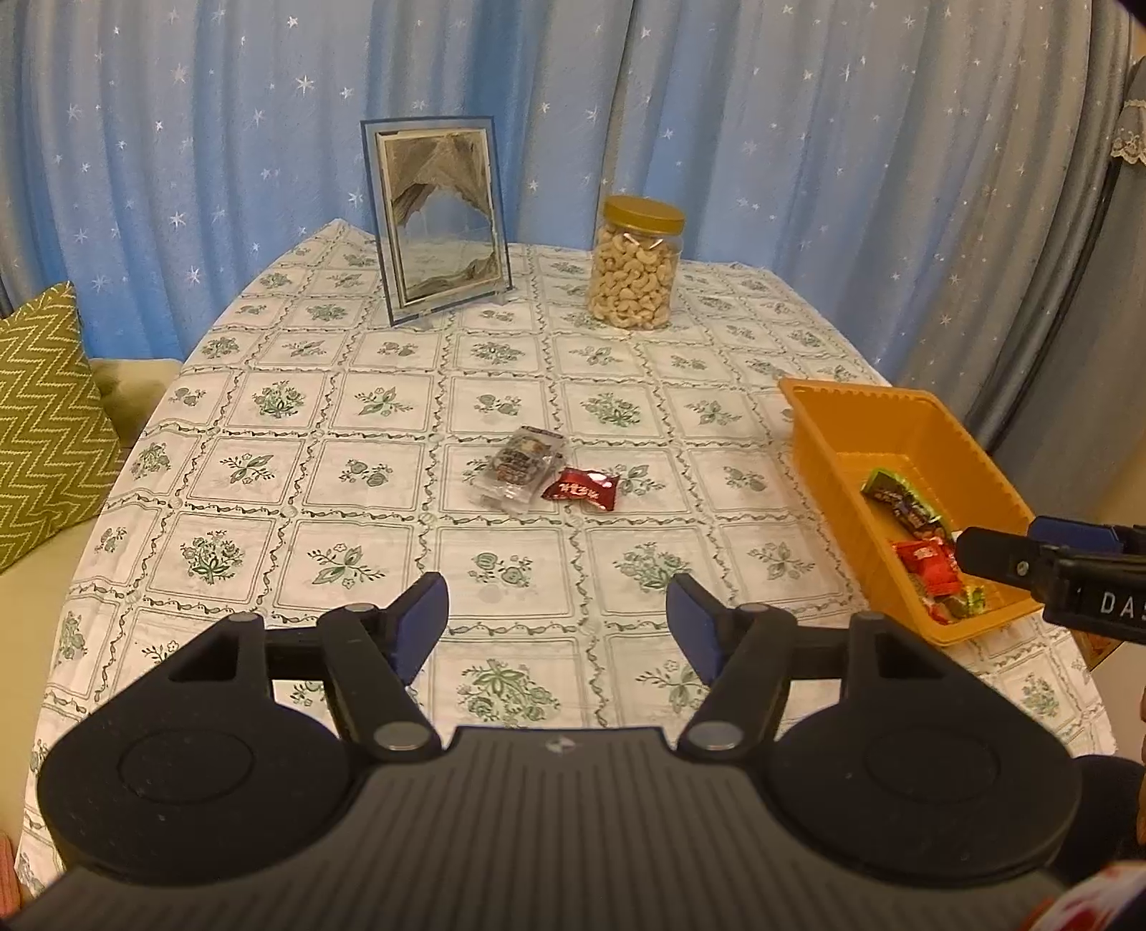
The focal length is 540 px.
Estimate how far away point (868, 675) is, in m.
0.067
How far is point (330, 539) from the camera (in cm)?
33.3
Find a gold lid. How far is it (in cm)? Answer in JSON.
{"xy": [646, 215], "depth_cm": 53.4}
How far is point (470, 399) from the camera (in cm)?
46.7
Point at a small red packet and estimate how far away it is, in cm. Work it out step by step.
Pixel: (574, 483)
Endpoints: (553, 482), (615, 493)
Size in pixels = √((615 − 553)² + (493 − 482)²) = 63 px
Real size ≈ 4.6 cm
Depth = focal length × real size ÷ size in pixels = 540 × 4.6 ÷ 63 = 39.4 cm
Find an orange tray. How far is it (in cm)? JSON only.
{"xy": [849, 431], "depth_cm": 46.1}
